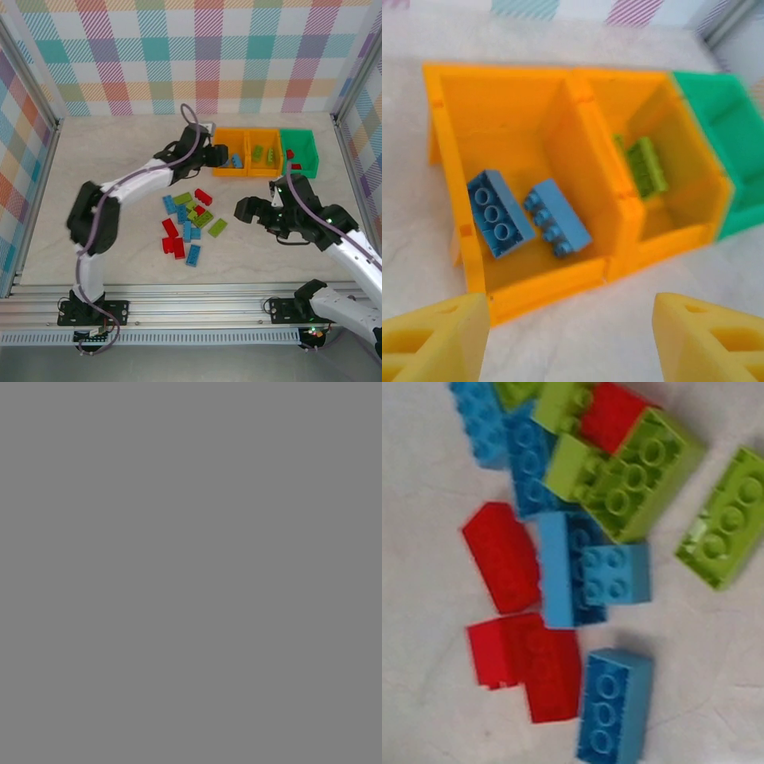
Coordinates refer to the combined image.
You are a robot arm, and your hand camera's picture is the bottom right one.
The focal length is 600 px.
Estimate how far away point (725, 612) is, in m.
0.30
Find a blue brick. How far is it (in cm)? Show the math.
Pixel: (614, 711)
Edge pixels: (581, 709), (647, 715)
Span in pixels = √((647 − 581)² + (715 − 709)²) = 66 px
Real span ≈ 3.7 cm
Distance = focal length × real span ÷ span in pixels = 600 × 3.7 ÷ 66 = 33.6 cm
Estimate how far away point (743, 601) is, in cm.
29.6
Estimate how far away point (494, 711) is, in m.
0.41
